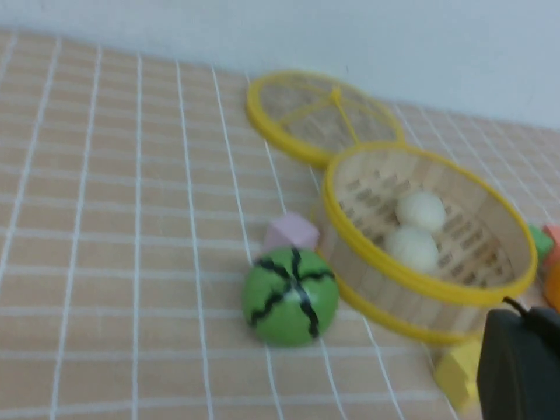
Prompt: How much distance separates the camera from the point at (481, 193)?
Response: 568 millimeters.

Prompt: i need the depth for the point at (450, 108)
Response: 885 millimeters.

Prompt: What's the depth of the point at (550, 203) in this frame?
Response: 748 millimeters.

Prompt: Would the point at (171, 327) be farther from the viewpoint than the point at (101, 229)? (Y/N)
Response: N.

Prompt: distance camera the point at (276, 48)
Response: 757 millimeters.

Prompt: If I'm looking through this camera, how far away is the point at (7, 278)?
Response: 410 millimeters.

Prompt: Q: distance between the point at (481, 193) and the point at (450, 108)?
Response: 359 millimeters.

